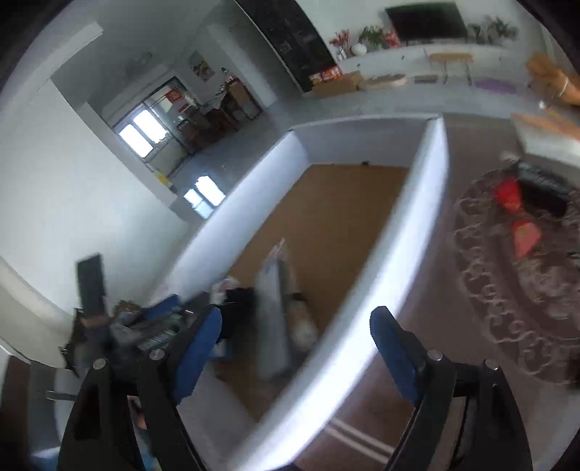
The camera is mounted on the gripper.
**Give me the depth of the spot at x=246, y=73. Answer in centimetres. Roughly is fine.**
319 centimetres

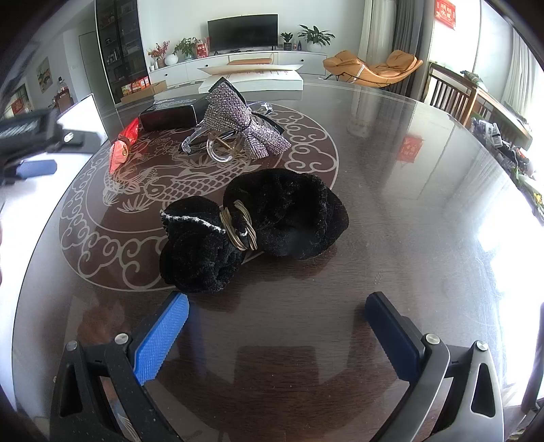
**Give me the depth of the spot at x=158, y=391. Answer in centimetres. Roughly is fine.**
8 centimetres

